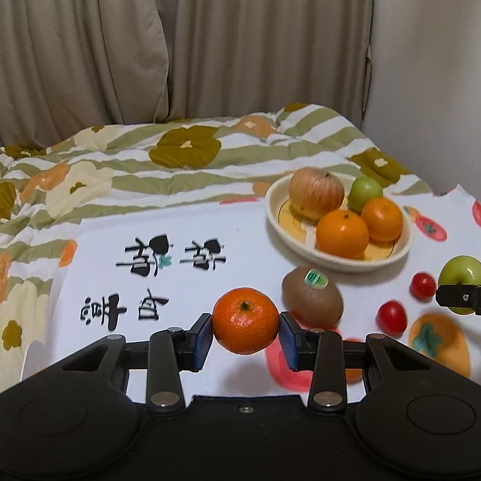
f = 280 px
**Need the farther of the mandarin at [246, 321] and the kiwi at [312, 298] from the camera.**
Probably the kiwi.

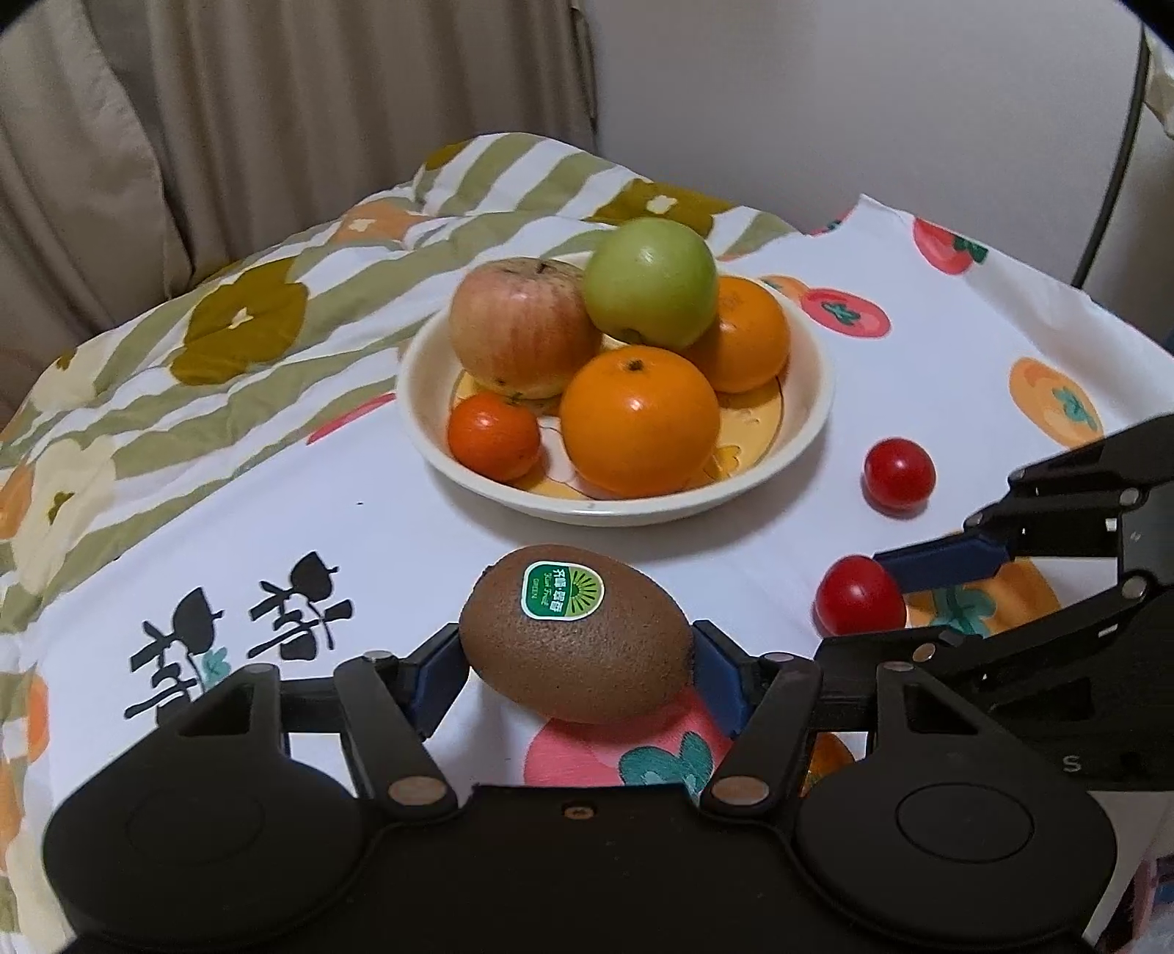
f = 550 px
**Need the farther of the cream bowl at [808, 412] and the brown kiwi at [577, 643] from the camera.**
Probably the cream bowl.

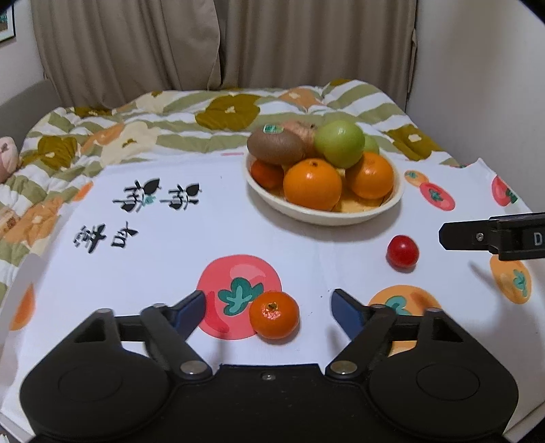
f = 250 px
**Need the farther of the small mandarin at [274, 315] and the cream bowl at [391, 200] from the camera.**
Probably the cream bowl.

